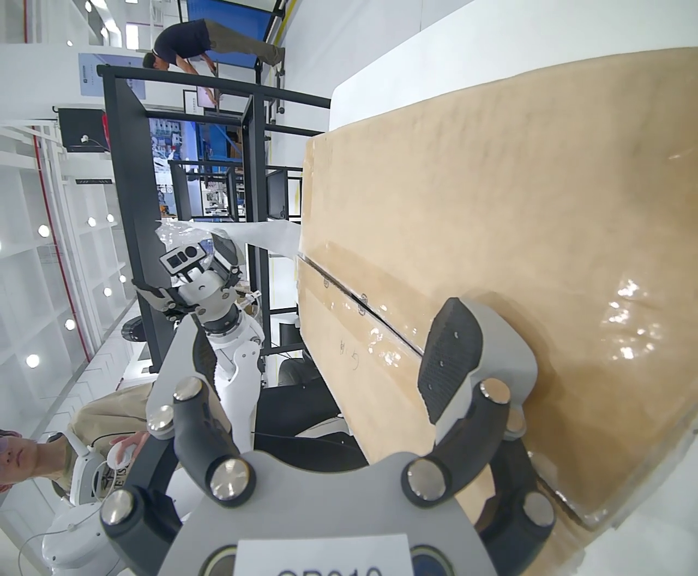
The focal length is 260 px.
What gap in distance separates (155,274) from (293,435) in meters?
0.656

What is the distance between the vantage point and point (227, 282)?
0.359 m

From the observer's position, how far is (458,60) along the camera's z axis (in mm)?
273

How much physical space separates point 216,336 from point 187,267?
0.115m

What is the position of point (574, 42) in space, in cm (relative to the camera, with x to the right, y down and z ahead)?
(18.1, -18.7, 17.1)

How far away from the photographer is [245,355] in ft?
1.504

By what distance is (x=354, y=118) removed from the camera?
1.613 ft

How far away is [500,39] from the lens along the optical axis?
0.736 ft

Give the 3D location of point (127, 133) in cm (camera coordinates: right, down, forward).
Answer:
(-52.4, -38.1, 61.9)

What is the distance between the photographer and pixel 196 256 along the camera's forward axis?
1.292 feet

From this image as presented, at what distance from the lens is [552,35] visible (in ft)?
0.604

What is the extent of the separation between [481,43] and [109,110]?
748mm

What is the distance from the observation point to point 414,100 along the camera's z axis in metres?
0.346

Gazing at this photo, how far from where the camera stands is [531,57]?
0.203 metres

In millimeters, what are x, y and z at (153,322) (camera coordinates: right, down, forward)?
(-521, 102, 734)

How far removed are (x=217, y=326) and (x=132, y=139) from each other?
619 mm
